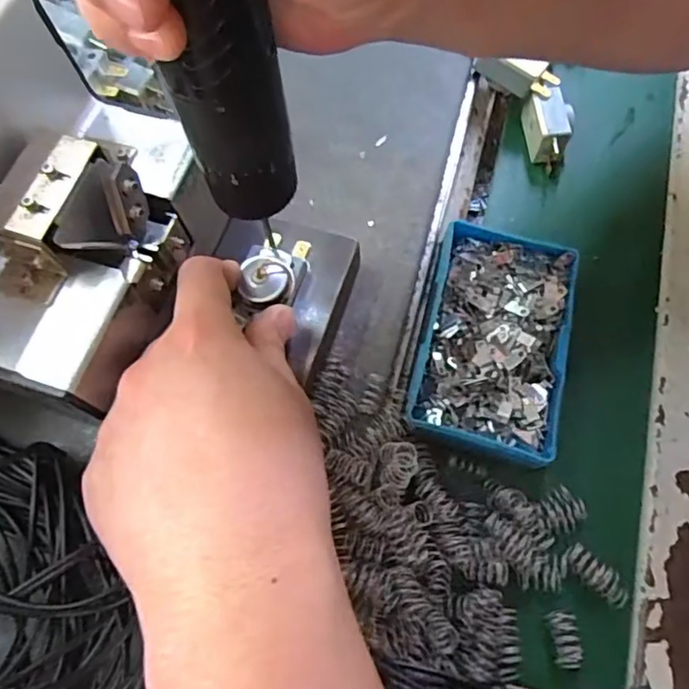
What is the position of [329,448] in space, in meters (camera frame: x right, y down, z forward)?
(-0.007, 0.044, 0.266)

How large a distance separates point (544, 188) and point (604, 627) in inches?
9.12

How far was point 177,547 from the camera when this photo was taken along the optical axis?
0.533 feet

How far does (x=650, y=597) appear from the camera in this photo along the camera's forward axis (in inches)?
11.16

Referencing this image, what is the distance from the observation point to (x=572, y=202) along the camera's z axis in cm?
35.7

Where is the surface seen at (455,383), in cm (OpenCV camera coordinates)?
(5.6, 1.9, 31.0)

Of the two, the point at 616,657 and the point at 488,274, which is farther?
the point at 488,274

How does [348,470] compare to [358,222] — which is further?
[358,222]

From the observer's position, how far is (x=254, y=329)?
0.820 ft

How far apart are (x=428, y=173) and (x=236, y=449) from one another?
0.696 feet

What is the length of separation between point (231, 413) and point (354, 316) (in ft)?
0.432

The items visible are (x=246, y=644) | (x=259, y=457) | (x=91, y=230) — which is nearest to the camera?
(x=246, y=644)

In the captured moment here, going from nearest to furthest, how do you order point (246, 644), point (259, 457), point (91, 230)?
point (246, 644), point (259, 457), point (91, 230)

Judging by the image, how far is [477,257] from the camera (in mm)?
326

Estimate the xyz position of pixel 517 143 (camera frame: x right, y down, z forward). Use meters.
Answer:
(0.111, -0.129, 0.377)

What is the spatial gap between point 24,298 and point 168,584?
0.126 m

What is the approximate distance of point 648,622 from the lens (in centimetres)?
28.1

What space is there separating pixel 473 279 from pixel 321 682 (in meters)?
0.225

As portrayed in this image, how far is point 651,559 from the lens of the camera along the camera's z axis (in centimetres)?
28.9

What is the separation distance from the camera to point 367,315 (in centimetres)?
30.2

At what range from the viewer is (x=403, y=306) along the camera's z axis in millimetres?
304

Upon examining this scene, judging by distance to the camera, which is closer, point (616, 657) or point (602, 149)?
point (616, 657)

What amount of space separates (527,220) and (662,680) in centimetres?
22.9
